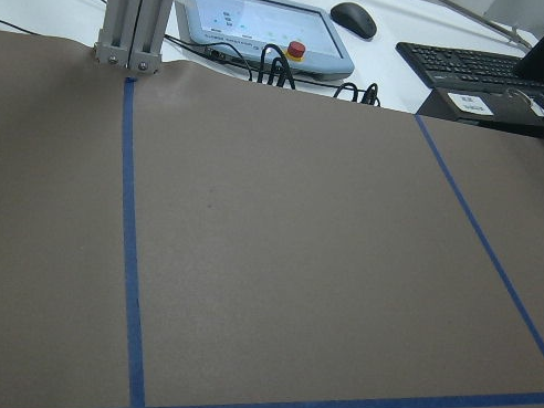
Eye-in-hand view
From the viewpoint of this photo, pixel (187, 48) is 32.0 inches away.
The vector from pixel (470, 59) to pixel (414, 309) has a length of 34.7 inches.
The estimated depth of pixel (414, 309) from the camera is 19.1 inches.
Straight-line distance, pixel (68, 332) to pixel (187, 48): 22.7 inches.
